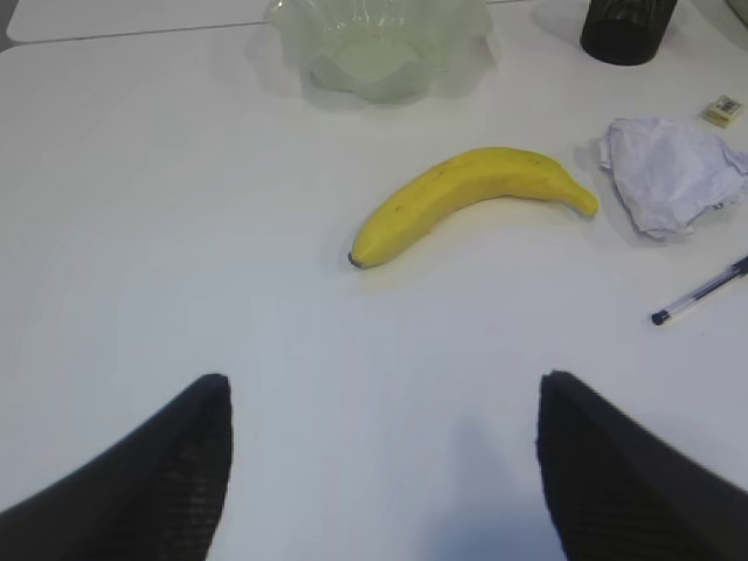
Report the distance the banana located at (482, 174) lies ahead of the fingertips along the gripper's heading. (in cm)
34.6 cm.
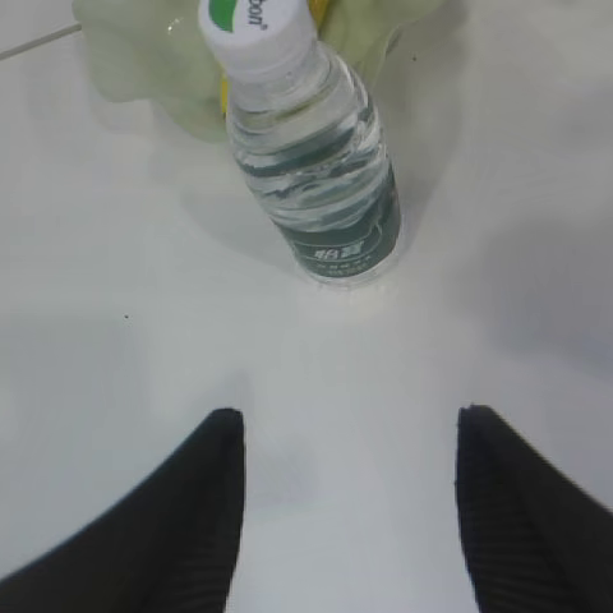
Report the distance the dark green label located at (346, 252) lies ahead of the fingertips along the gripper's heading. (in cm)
17.0 cm.
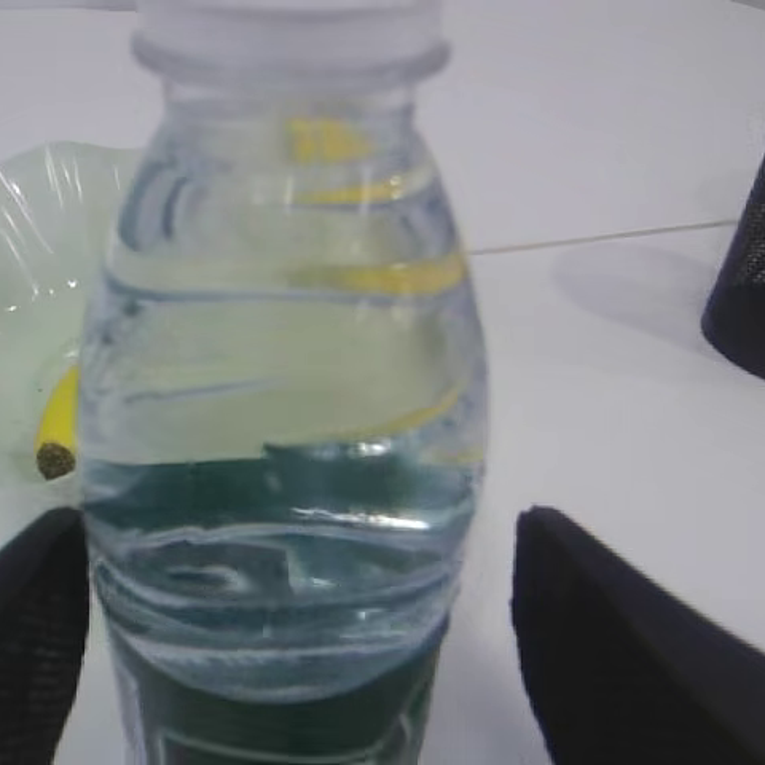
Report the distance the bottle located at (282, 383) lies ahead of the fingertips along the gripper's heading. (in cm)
17.2 cm.
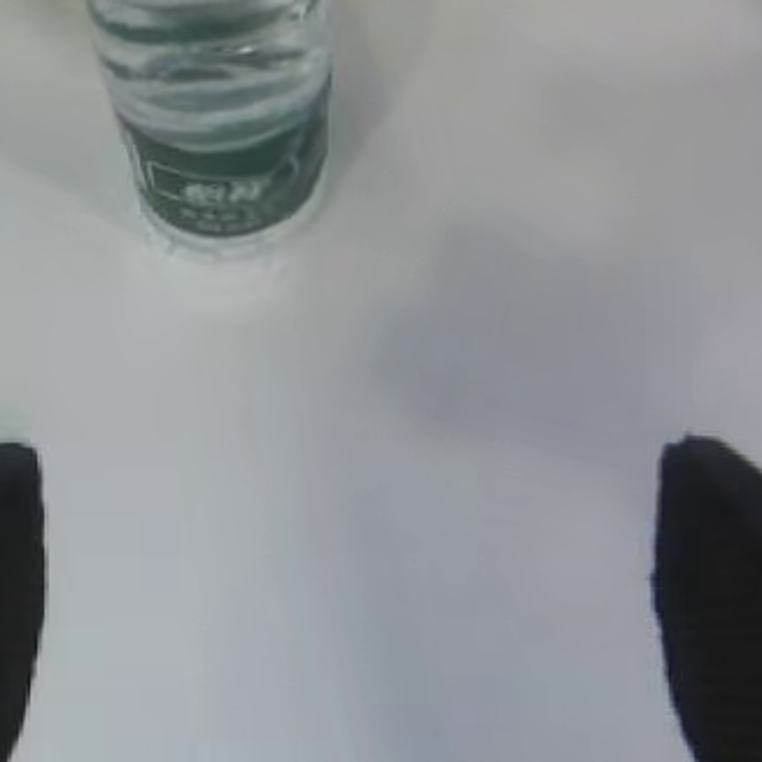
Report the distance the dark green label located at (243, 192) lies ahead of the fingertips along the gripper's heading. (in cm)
19.5 cm.
